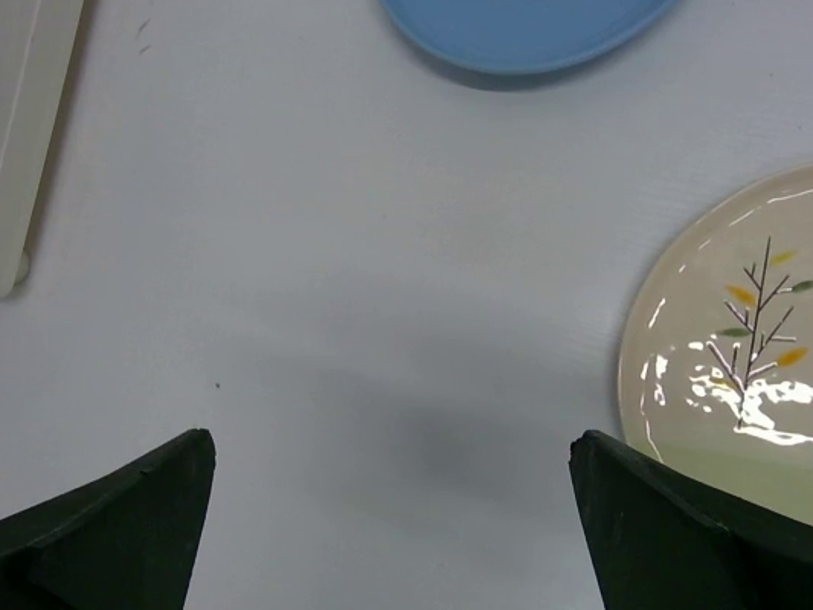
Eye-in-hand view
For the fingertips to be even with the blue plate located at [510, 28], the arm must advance 27.8cm.
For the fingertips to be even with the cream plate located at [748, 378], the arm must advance 9.9cm.
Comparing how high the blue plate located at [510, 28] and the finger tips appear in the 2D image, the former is higher.
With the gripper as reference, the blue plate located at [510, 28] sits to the right.
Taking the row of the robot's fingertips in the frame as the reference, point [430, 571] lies below it.
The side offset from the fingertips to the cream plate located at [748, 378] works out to 17.3cm to the right.
